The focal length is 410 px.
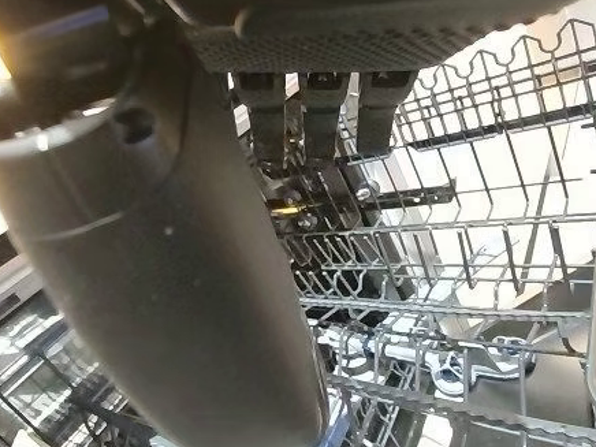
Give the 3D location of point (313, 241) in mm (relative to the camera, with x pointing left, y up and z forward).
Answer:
(-20, -22, 517)

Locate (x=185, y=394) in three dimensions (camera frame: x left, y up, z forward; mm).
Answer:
(20, -30, 71)

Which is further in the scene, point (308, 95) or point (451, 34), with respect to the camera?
point (308, 95)

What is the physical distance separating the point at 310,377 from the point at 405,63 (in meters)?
0.07

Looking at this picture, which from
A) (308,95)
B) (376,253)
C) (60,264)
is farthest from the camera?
(376,253)

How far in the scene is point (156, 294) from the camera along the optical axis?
60mm

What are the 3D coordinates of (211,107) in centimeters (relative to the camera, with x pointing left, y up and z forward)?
(1.3, 1.7, 6.0)

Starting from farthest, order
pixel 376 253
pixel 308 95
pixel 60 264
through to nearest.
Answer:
pixel 376 253 > pixel 308 95 > pixel 60 264

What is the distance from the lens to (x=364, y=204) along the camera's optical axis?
20.03 inches

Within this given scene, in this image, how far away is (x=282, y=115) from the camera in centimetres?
14.5

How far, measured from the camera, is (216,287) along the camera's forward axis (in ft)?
0.21

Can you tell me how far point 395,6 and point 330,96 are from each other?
8.2 centimetres

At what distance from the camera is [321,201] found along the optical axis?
1.671 feet

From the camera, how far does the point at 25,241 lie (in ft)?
0.18

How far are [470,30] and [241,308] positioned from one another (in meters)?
0.06

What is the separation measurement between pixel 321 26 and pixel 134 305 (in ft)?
0.17

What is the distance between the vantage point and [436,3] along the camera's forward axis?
0.06 m

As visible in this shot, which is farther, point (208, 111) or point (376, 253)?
point (376, 253)

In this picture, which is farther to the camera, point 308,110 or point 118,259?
point 308,110

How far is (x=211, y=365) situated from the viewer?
0.07 m

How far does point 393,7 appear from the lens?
6.3cm

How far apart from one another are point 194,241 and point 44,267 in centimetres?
2.1
